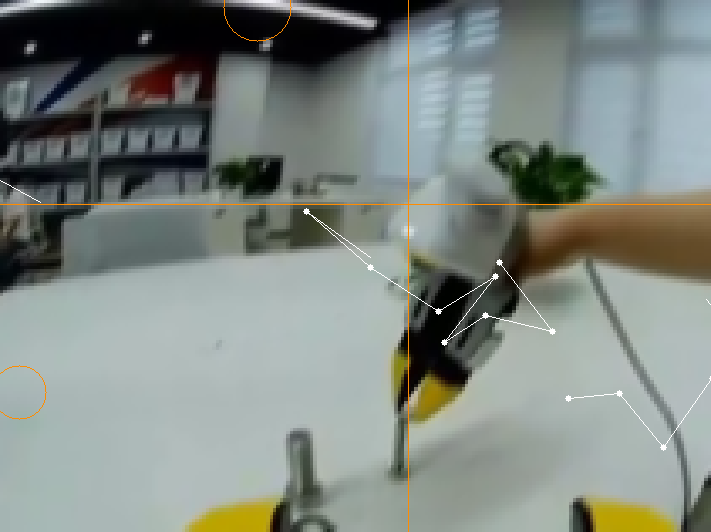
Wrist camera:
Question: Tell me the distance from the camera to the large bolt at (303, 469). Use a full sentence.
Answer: From the viewpoint of this photo, the large bolt at (303, 469) is 29.1 centimeters away.

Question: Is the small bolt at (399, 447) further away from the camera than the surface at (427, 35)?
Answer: nope

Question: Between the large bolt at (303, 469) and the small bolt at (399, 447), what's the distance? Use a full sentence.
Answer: Going straight from the large bolt at (303, 469) to the small bolt at (399, 447) covers 8.6 centimeters.

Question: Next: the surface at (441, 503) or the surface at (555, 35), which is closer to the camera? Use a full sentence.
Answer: In this photo, of the surface at (441, 503) and the surface at (555, 35), the one closer to the camera is the surface at (441, 503).

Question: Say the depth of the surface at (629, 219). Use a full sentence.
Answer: Relative to the camera, the surface at (629, 219) sits at a depth of 25.7 centimeters.

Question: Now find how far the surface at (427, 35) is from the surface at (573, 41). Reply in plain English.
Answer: Straight-line distance, the surface at (573, 41) to the surface at (427, 35): 158.6 centimeters.

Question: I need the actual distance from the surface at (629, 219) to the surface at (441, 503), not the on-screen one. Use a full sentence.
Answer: A straight line from the surface at (629, 219) to the surface at (441, 503) would be 27.4 centimeters long.

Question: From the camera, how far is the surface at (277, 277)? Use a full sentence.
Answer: Relative to the camera, the surface at (277, 277) sits at a depth of 100.1 centimeters.

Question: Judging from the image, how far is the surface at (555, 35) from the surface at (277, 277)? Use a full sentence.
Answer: In the real scene, the surface at (555, 35) and the surface at (277, 277) are separated by 263.6 centimeters, point to point.

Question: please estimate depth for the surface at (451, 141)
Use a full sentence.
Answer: Looking through the camera, the surface at (451, 141) is about 327.8 centimeters away.

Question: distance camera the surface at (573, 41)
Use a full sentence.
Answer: In camera coordinates, the surface at (573, 41) has a depth of 226.7 centimeters.

